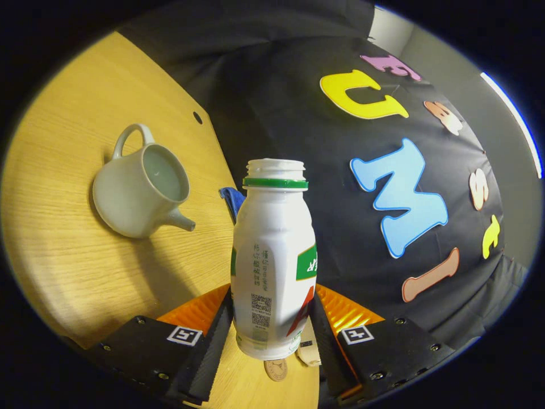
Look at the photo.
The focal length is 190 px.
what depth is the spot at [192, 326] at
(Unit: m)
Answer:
The spot at [192, 326] sits about 0.068 metres away.
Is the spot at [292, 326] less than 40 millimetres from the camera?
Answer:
nope
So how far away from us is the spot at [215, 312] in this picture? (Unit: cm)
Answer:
Depth: 8.8 centimetres.
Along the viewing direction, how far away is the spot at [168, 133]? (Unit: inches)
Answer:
I'd estimate 11.7 inches.
